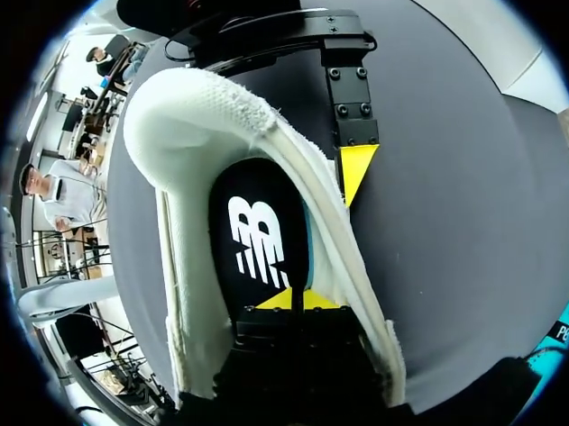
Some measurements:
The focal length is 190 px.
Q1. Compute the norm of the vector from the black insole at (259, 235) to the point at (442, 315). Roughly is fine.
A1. 16cm

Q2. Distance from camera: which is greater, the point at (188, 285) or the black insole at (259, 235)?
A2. the black insole at (259, 235)

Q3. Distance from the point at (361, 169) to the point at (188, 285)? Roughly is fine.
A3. 10cm

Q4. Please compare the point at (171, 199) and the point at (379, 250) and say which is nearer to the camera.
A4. the point at (171, 199)

